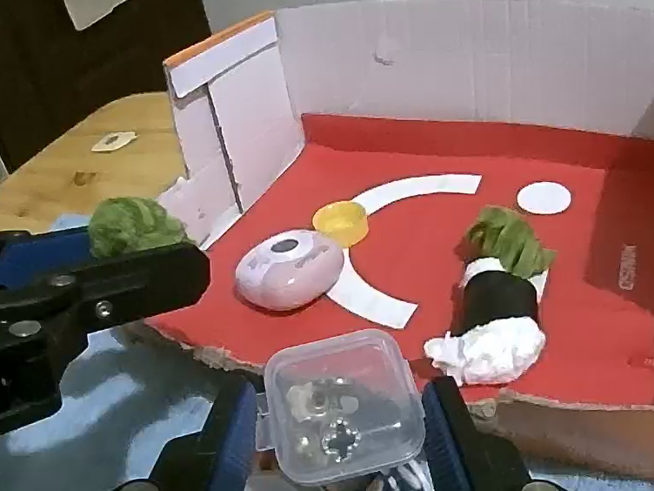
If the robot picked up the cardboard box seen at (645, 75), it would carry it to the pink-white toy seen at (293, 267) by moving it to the left in the frame.
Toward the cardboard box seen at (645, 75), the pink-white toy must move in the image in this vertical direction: up.
